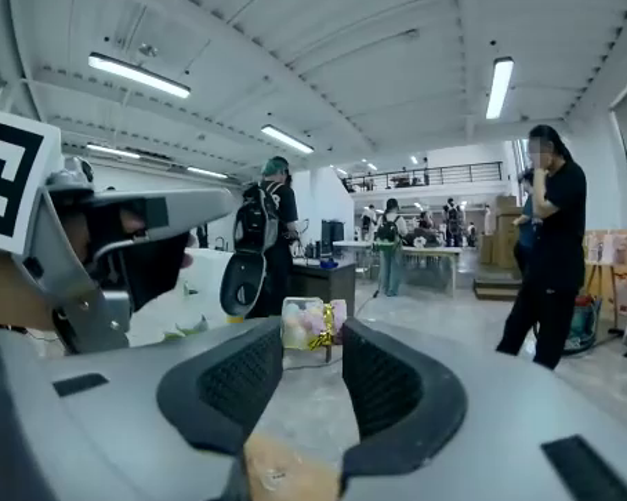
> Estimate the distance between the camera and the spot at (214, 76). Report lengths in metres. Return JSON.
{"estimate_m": 1.84}
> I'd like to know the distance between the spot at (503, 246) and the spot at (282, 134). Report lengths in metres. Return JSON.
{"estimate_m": 4.68}
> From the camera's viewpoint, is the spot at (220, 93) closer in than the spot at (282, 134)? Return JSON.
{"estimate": true}
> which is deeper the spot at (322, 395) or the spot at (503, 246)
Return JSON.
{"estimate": "spot at (503, 246)"}
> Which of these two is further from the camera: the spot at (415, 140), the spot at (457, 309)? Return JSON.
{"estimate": "spot at (415, 140)"}
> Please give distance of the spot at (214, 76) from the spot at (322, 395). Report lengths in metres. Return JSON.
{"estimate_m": 3.31}
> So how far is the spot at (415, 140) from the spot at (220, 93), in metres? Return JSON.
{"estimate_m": 3.48}
